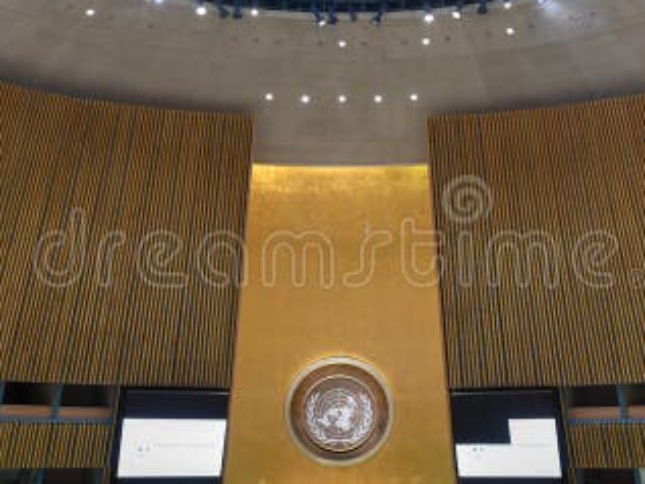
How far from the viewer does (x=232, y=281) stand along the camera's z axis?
21.2 m

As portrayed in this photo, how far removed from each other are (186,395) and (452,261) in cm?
620

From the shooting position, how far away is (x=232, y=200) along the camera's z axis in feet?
69.6

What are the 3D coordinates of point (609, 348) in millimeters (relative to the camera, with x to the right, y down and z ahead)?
(5744, 2135, 20134)

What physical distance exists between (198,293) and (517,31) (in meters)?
8.38

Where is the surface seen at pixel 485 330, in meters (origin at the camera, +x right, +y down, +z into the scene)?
(3.42, 1.85, 21.16)

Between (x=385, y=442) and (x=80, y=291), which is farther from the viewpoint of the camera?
(x=385, y=442)

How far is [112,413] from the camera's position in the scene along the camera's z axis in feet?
66.9

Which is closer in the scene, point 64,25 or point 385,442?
point 64,25

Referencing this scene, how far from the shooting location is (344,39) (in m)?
20.4

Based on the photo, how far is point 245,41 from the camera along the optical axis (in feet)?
67.1

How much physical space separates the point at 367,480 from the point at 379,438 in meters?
1.03

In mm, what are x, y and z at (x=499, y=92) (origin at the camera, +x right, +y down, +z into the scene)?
(3814, -3220, 21634)

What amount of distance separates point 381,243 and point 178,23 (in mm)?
7937

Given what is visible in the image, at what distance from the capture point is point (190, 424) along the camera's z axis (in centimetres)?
2052

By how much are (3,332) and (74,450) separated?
283cm

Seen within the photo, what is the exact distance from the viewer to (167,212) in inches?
818

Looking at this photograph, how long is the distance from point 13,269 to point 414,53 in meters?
9.01

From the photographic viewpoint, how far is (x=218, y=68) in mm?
21107

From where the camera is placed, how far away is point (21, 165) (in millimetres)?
19116

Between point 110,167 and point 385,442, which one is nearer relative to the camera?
point 110,167
